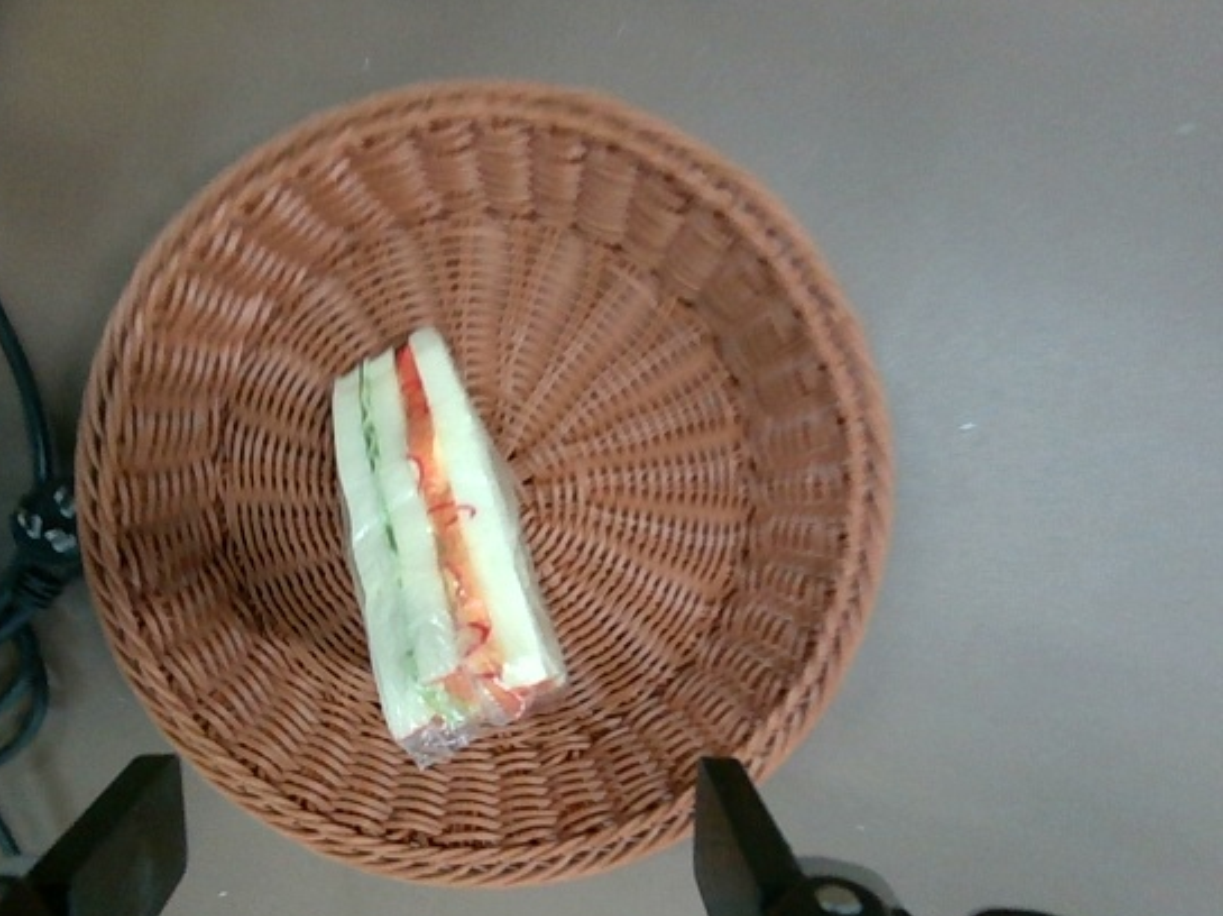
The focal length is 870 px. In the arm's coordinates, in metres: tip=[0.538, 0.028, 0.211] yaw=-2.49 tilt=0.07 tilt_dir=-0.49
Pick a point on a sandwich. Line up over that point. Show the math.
Sandwich: at (438, 557)
Going straight down, the gripper lands at: (476, 641)
Error right in the image ≈ -0.012 m
Error up in the image ≈ 0.020 m
Image right, in the arm's axes = (cos(yaw), sin(yaw)) = (cos(-2.49), sin(-2.49)) = (-0.795, -0.606)
Image up, in the arm's axes = (-sin(yaw), cos(yaw)) = (0.606, -0.795)
Move = error right × image right + error up × image up = -0.012 × (-0.795, -0.606) + 0.020 × (0.606, -0.795) = (0.022, -0.009) m
New position = tip + move = (0.538, 0.028) + (0.022, -0.009) = (0.560, 0.019) m
Length of the move = √(0.022² + (-0.009)²) = 0.024 m
Lined up before moving (within 0.02 m)? 0.024 ≥ 0.02, so no
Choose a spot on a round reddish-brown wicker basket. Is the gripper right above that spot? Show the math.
Round reddish-brown wicker basket: at (683, 389)
Going straight down, the gripper lands at: (476, 641)
Error right in the image ≈ 0.077 m
Error up in the image ≈ 0.073 m
Image right, in the arm's axes = (cos(yaw), sin(yaw)) = (cos(-2.49), sin(-2.49)) = (-0.795, -0.606)
Image up, in the arm's axes = (-sin(yaw), cos(yaw)) = (0.606, -0.795)
Move = error right × image right + error up × image up = 0.077 × (-0.795, -0.606) + 0.073 × (0.606, -0.795) = (-0.017, -0.105) m
New position = tip + move = (0.538, 0.028) + (-0.017, -0.105) = (0.521, -0.077) m
Length of the move = √((-0.017)² + (-0.105)²) = 0.106 m
Lined up (within 0.02 m)? 0.106 ≥ 0.02, so no
